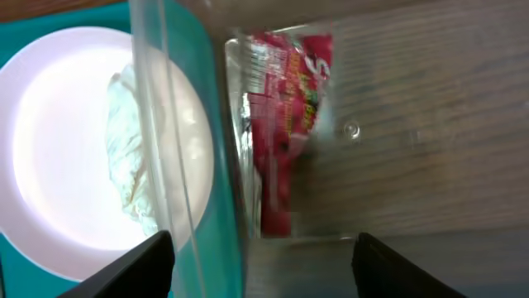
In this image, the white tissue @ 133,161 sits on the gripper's left.
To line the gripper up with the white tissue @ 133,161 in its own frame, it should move 10 cm to the left and 2 cm down.
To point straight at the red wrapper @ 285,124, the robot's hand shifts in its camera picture up.
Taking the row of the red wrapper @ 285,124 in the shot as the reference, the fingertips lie below it.
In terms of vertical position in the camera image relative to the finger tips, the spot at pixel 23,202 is further up.
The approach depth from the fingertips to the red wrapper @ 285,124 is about 8 cm.
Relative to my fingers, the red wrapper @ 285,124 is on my right.
